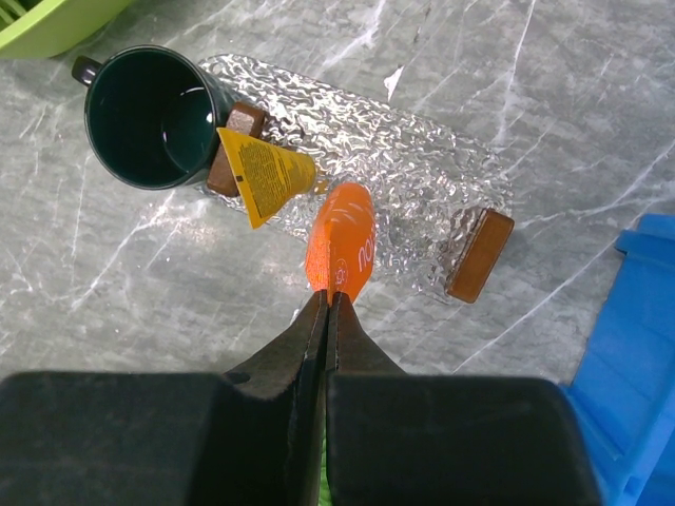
Query: Estimate the distance that separates the orange toothpaste tube at (343, 240) and the yellow toothpaste tube at (264, 174).
Options: 2.8 centimetres | 0.7 centimetres | 1.4 centimetres | 5.8 centimetres
Result: 5.8 centimetres
Query: Could you estimate how far the dark green mug at (148, 116) is from the camera?
Options: 31.7 centimetres | 85.8 centimetres | 19.2 centimetres | 52.1 centimetres
Result: 31.7 centimetres
Query: How far is the yellow toothpaste tube at (264, 174) from me, looking through this camera?
Options: 19.9 centimetres | 10.1 centimetres
Result: 19.9 centimetres
